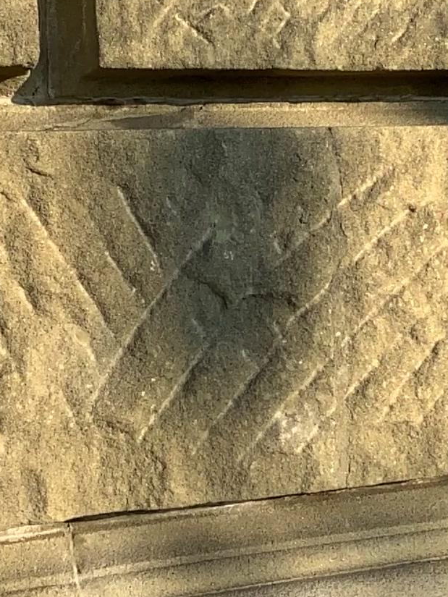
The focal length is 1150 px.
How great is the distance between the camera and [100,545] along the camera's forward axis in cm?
140

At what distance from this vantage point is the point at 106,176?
4.22ft

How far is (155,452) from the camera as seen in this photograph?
4.39ft

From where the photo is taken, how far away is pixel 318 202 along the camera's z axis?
1.38m

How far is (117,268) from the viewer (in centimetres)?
130

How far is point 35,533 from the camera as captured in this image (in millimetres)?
1318

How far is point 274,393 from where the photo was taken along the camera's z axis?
1.37 meters

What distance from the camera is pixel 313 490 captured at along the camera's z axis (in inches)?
56.0

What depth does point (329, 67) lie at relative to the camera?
1.39 m
